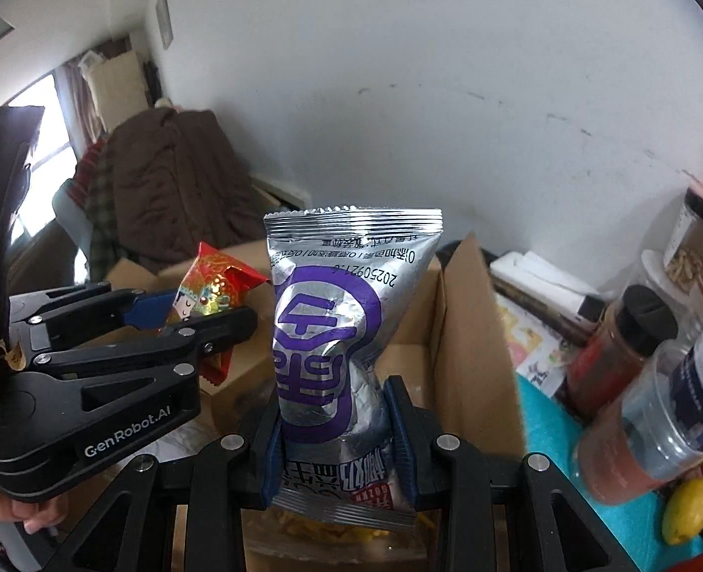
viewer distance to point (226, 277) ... 144 millimeters.
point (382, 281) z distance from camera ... 93 millimeters.
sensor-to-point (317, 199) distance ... 720 millimeters.
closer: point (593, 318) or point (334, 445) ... Point (334, 445).
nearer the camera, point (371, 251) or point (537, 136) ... Point (371, 251).
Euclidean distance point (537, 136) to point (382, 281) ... 300 millimeters.
